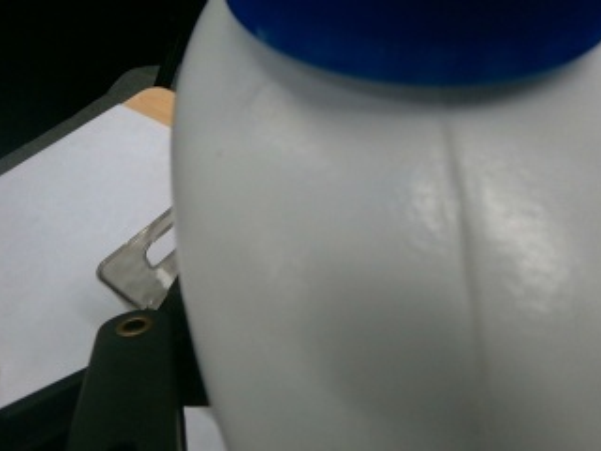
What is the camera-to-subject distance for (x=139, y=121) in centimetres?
51.6

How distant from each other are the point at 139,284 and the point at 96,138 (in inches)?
11.60

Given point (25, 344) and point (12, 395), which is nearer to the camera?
point (12, 395)

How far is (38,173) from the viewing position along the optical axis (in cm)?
46.1

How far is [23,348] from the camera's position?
33.4 cm

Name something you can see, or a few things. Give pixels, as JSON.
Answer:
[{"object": "white bottle", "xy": [429, 254]}]

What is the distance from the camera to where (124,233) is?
40.4 centimetres

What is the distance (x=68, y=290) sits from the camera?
366 millimetres

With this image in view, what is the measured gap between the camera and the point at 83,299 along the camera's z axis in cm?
36.0

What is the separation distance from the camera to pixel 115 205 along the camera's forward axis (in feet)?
1.406

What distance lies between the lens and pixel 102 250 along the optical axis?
39.2 centimetres

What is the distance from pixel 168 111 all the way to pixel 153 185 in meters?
0.143

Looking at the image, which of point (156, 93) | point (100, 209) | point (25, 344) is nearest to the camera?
point (25, 344)

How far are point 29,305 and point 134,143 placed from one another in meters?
0.214

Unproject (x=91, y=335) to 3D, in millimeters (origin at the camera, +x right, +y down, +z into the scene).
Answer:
(-170, 90, 340)

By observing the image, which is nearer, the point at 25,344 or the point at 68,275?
the point at 25,344

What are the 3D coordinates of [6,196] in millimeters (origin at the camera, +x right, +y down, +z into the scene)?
(-309, -31, 441)

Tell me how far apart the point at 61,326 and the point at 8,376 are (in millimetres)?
48
